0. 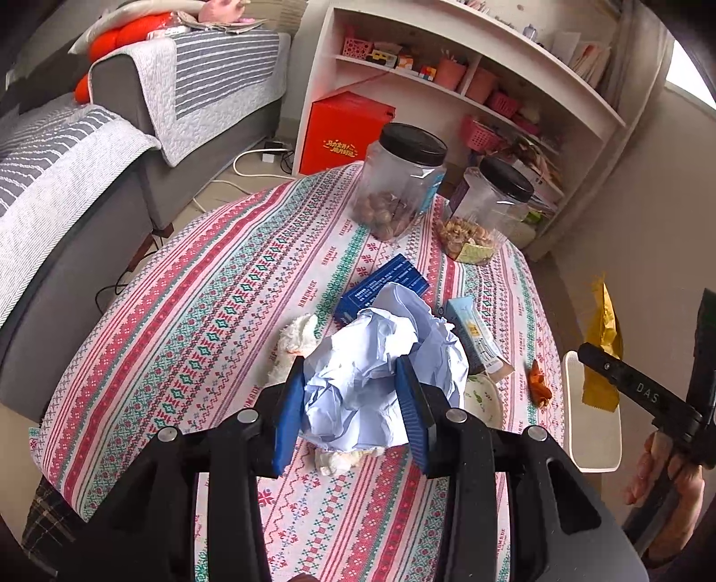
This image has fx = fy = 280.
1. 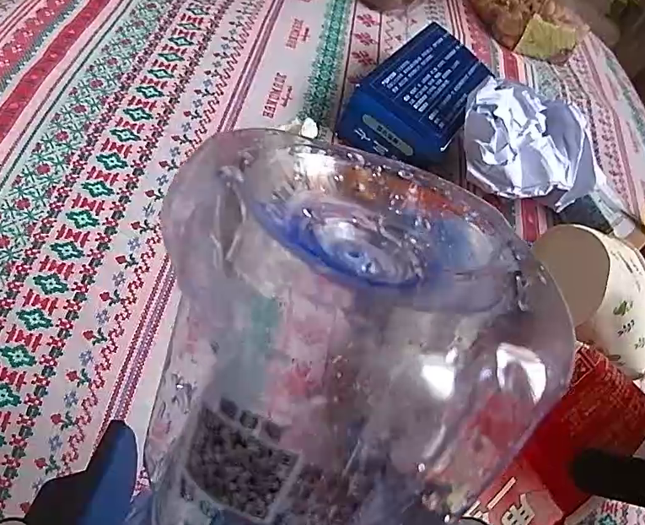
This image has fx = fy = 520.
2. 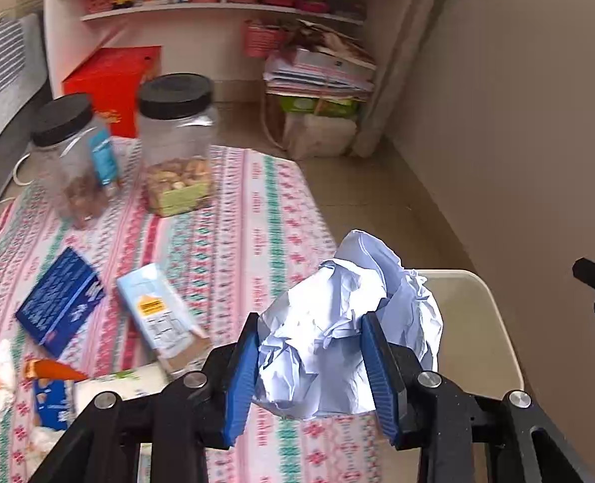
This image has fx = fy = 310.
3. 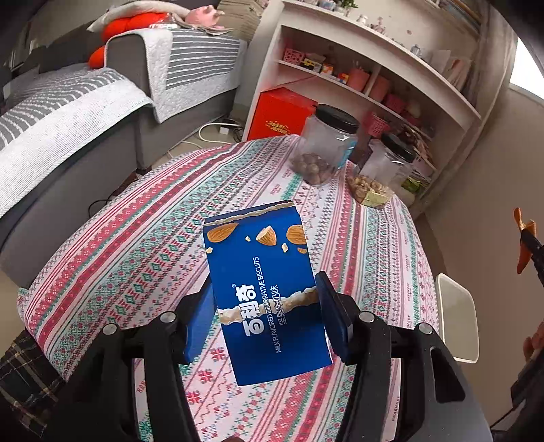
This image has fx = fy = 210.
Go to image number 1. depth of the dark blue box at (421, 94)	277 millimetres
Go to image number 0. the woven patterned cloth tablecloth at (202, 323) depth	267 millimetres
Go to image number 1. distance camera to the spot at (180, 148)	260 millimetres
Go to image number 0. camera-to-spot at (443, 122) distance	1009 millimetres
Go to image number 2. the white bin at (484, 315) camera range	389 millimetres
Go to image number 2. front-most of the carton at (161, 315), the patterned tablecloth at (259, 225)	the carton
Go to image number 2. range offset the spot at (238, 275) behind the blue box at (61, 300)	107 millimetres
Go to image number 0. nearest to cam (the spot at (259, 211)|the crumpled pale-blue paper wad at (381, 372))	the crumpled pale-blue paper wad at (381, 372)
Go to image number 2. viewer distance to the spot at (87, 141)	291 millimetres
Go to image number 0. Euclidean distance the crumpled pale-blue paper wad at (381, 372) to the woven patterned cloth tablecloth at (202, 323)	231 millimetres
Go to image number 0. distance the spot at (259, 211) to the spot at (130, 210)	371 millimetres
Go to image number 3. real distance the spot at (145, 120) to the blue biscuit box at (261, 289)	673 millimetres
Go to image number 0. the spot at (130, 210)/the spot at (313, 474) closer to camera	the spot at (313, 474)
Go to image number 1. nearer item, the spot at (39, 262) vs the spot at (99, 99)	the spot at (39, 262)
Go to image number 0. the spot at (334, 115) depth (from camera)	759 millimetres
